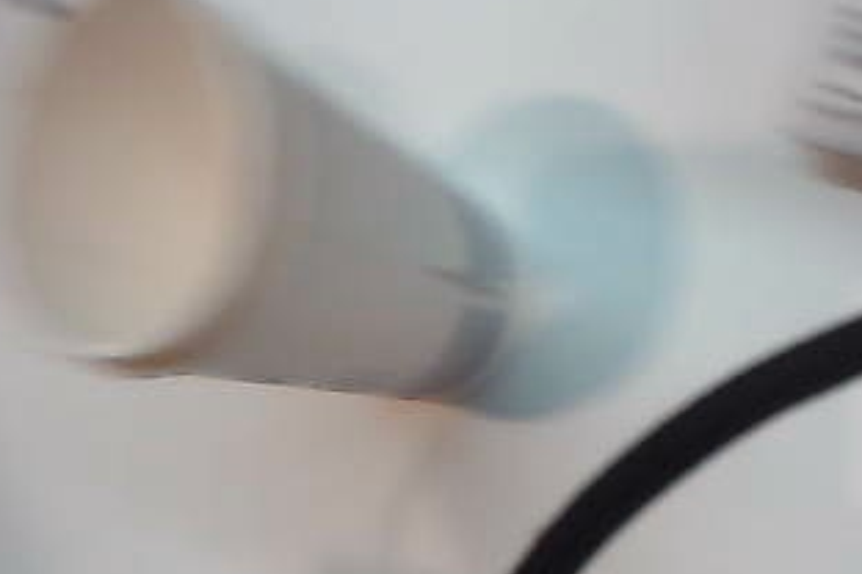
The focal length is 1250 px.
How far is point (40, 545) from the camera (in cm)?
36.0
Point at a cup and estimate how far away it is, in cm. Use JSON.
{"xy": [338, 285], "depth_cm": 22.0}
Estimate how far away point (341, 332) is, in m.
0.229
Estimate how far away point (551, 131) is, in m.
0.278
